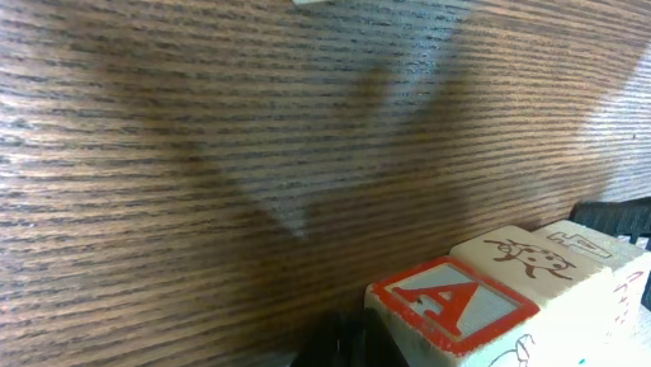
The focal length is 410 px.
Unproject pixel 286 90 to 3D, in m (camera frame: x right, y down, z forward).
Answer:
(-0.007, -0.017, 0.074)

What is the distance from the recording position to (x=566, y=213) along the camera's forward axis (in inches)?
5.73

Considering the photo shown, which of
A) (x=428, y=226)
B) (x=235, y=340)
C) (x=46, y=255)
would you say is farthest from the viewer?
(x=428, y=226)

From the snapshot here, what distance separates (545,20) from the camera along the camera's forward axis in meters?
0.107

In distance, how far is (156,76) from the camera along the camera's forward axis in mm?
63

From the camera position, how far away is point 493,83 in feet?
0.338

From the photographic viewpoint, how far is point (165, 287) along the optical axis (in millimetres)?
74

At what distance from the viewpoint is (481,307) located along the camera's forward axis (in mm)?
90

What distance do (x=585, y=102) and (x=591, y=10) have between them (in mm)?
29

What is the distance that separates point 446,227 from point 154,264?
0.073 m

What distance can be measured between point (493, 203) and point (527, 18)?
0.051 metres

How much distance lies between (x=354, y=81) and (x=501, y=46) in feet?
0.149

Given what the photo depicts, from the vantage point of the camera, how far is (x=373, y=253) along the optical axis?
0.323 ft

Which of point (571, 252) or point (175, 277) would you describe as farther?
point (571, 252)

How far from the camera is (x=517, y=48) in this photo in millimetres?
104

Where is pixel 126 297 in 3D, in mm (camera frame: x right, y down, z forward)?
(-33, 19, 71)

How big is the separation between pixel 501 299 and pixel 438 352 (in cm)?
2.4

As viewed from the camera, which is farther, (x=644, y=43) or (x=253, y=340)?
(x=644, y=43)

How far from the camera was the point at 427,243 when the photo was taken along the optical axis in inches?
4.25

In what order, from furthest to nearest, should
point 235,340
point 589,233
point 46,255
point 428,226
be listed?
point 589,233 > point 428,226 > point 235,340 > point 46,255

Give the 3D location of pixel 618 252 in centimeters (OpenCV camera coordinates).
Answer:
(8.9, 2.1, 11.9)

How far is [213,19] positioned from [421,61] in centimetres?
4.5
